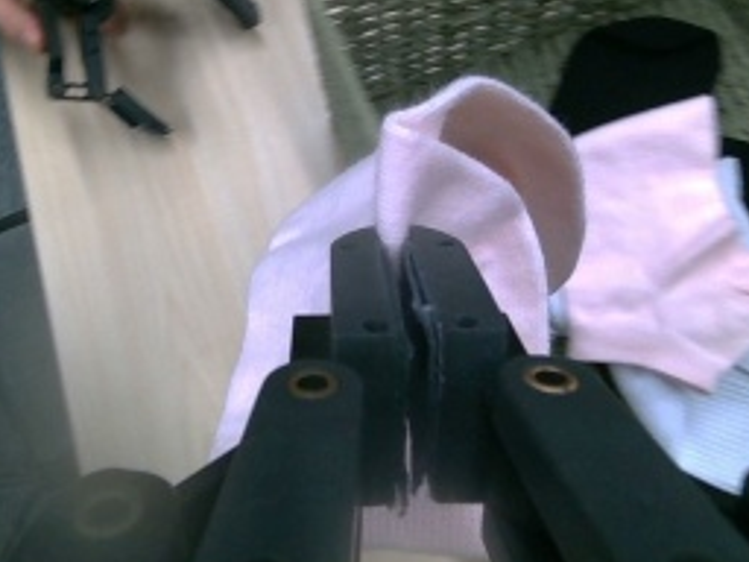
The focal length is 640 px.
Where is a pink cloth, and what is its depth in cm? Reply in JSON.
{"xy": [671, 291], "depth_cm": 29.6}
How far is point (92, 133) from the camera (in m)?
0.414
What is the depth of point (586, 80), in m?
0.365
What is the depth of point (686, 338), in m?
0.288
